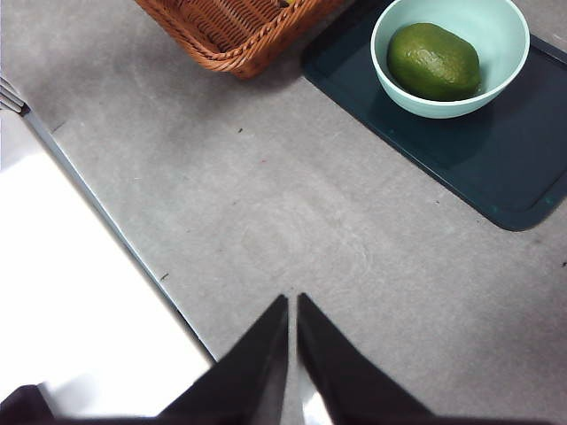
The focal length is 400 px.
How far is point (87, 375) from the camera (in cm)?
34.4
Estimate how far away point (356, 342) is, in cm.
31.5
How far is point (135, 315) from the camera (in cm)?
35.5
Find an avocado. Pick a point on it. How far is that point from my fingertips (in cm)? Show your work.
Where the fingertips would meet: at (293, 307), depth ≈ 12.3 cm
Avocado: at (434, 60), depth ≈ 32.6 cm
Ahead = object depth − fingertip depth = 32.6 − 12.3 = 20.3 cm
Right of the fingertips ≈ 11.6 cm
Down from the fingertips ≈ -15.2 cm
Total distance = √(ahead² + right² + down²) = √(20.3² + 11.6² + (-15.2)²) = 27.9 cm
